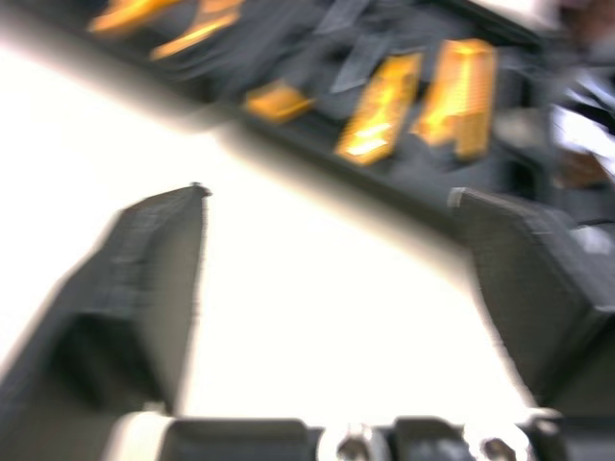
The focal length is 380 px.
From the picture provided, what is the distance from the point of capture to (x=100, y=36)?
215 mm

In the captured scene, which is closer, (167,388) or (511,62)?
(167,388)

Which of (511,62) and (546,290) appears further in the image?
(511,62)

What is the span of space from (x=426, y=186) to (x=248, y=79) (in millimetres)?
120

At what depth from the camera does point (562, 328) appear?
0.062 metres

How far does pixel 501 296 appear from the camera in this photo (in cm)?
7.9

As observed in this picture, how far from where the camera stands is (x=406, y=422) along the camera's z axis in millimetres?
58

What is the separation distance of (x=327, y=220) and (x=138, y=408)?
0.449ft

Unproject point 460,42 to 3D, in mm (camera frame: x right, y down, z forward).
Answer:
(127, -155, 310)

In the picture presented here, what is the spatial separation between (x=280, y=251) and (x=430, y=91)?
6.67 inches

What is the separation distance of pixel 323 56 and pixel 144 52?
0.111 m

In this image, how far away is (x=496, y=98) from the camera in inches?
10.86

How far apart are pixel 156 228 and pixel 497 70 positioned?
1.046ft

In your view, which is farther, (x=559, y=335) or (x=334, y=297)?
(x=334, y=297)

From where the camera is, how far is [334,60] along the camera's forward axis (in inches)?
9.86

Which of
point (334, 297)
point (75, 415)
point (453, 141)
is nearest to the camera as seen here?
point (75, 415)

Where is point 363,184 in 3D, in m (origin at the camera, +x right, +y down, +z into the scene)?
(0.031, -0.024, 0.206)

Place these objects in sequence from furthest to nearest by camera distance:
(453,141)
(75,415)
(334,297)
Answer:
1. (453,141)
2. (334,297)
3. (75,415)

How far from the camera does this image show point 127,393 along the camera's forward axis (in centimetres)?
6.4

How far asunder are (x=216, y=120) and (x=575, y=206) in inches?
8.40

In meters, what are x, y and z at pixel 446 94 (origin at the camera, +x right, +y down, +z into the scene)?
(0.098, -0.095, 0.265)

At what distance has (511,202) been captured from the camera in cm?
7.8

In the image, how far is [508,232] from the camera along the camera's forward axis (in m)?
0.074
